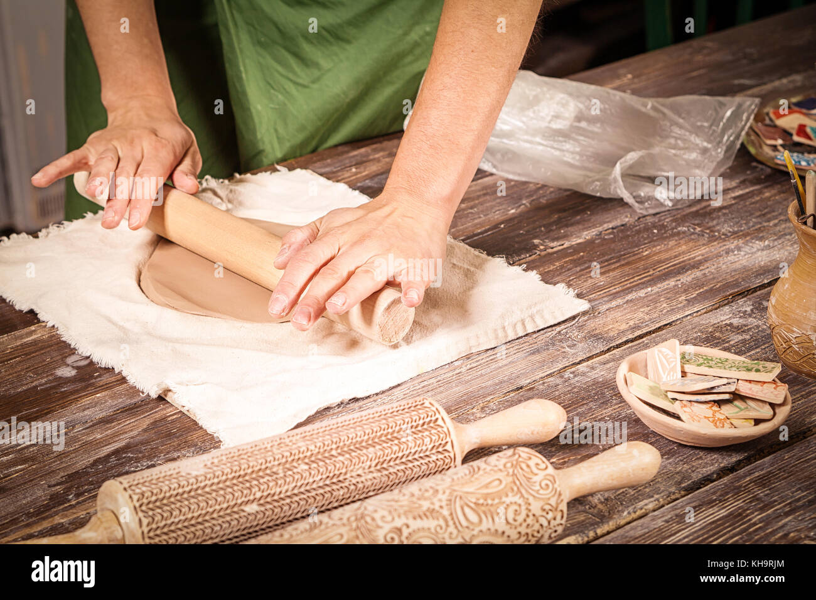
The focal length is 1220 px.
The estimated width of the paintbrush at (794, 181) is 8mm.
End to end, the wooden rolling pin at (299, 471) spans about 407mm.
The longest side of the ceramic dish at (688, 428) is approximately 132mm.
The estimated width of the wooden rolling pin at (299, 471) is 59mm.
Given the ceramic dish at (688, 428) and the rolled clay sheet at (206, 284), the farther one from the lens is the rolled clay sheet.
